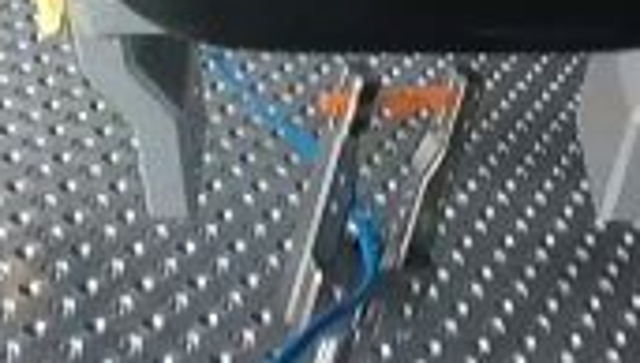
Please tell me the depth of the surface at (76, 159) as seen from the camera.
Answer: 46.6 cm
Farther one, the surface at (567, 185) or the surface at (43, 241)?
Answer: The surface at (567, 185)
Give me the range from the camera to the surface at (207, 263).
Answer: 43.1 cm
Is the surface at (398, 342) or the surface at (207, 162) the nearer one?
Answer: The surface at (398, 342)
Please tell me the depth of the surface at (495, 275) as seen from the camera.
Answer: 46.1 cm
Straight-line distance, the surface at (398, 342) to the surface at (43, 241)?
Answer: 13.6 cm
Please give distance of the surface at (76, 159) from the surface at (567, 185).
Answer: 22.5 cm
